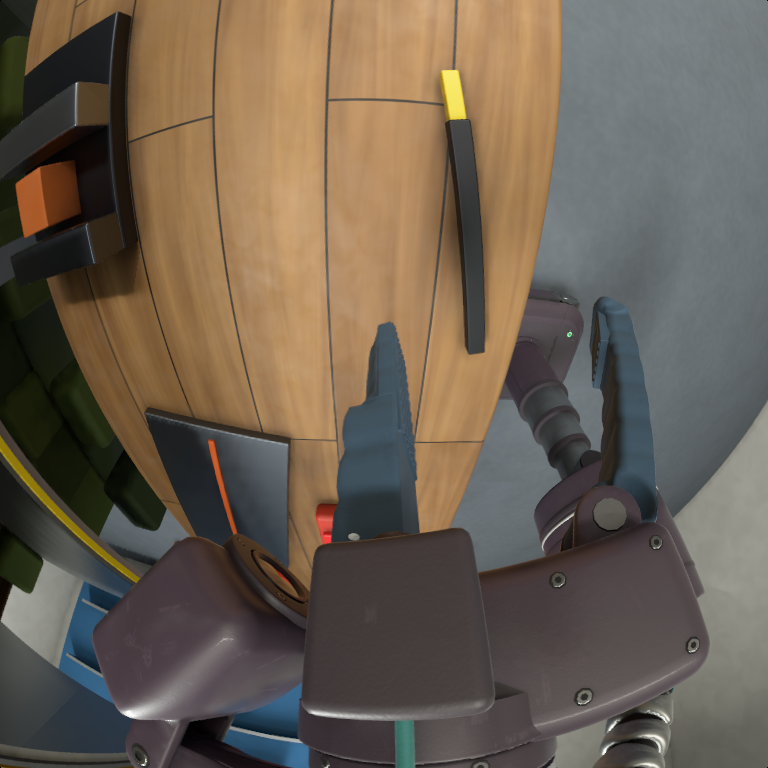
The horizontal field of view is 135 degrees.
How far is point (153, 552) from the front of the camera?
2.859 meters

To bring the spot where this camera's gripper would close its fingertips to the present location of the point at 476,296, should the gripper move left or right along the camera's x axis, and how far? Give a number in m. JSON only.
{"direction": "right", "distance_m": 0.073}

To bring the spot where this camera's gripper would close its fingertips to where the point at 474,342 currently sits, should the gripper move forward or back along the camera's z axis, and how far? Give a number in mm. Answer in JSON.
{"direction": "forward", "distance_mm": 108}

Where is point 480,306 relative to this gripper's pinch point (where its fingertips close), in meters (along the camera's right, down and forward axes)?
(0.078, -0.047, 0.085)

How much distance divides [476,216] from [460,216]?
0.013 meters

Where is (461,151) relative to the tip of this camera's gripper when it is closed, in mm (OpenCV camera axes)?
(49, -156, 1)

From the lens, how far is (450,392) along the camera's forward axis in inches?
14.62

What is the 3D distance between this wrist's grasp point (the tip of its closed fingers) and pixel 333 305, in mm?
128

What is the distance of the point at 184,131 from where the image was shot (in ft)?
0.618

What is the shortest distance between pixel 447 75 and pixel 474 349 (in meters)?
0.253

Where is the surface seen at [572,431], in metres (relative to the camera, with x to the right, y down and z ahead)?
(0.466, 0.117, 0.710)

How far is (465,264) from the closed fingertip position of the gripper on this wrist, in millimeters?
116

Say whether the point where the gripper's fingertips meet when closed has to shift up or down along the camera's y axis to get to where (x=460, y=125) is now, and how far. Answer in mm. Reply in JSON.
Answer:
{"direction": "up", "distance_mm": 173}

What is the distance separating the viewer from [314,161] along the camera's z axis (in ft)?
0.726

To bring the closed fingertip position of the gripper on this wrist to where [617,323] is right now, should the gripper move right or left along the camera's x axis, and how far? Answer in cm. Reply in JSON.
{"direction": "right", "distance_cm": 10.9}

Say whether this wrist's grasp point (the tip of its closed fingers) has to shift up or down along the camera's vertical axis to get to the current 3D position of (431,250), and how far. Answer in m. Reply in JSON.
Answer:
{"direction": "up", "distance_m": 0.095}

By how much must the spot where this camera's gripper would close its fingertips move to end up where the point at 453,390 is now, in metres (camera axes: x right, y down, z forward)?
(0.069, 0.032, 0.168)

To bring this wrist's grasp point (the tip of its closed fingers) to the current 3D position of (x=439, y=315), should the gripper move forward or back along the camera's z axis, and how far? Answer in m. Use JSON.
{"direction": "forward", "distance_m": 0.110}

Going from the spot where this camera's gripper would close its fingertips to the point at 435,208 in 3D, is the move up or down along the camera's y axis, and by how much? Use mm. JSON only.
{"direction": "up", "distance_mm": 125}
